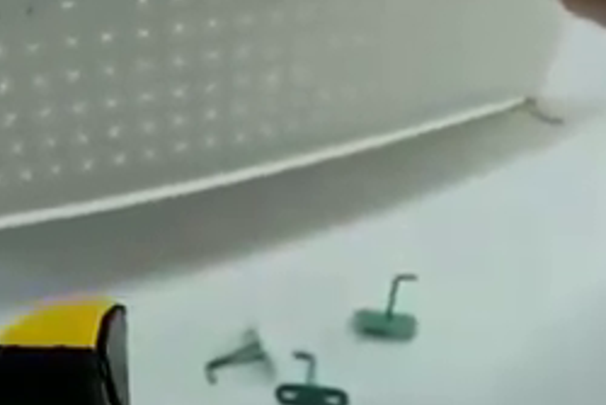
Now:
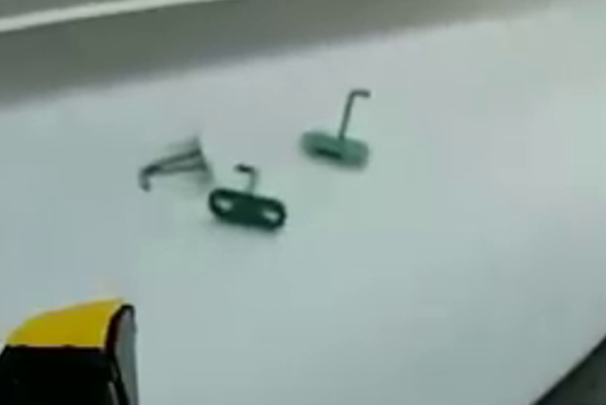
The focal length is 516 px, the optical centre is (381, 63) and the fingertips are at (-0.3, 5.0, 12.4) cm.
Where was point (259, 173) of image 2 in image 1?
[316, 359]
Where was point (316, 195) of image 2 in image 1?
[374, 376]
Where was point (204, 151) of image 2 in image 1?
[263, 343]
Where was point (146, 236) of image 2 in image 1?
out of view
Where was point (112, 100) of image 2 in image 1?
[167, 292]
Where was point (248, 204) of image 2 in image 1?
[311, 394]
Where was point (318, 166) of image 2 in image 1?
[371, 345]
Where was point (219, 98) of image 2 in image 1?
[269, 284]
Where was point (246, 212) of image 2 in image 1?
[309, 399]
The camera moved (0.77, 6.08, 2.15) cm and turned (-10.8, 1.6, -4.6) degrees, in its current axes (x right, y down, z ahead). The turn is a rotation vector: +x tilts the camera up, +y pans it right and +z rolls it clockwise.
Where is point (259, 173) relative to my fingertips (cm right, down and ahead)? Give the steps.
Match in image 1: (316, 359)
Lens distortion: too large to triangulate
Depth by eye ≈ 30.5 cm
Right of the camera ≈ -7.5 cm
Down from the camera ≈ 6.7 cm
Offset = (right, down, depth) - fingertips = (-7.5, 6.7, 30.5) - (-0.3, 5.0, 12.4) = (-7.2, 1.7, 18.1) cm
Between the fingers? no
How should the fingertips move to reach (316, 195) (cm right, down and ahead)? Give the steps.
Match in image 1: (374, 376)
Lens distortion: too large to triangulate
Depth by eye ≈ 30.5 cm
Right of the camera ≈ -4.0 cm
Down from the camera ≈ 8.0 cm
Offset = (right, down, depth) - fingertips = (-4.0, 8.0, 30.5) - (-0.3, 5.0, 12.4) = (-3.7, 3.0, 18.1) cm
Between the fingers? no
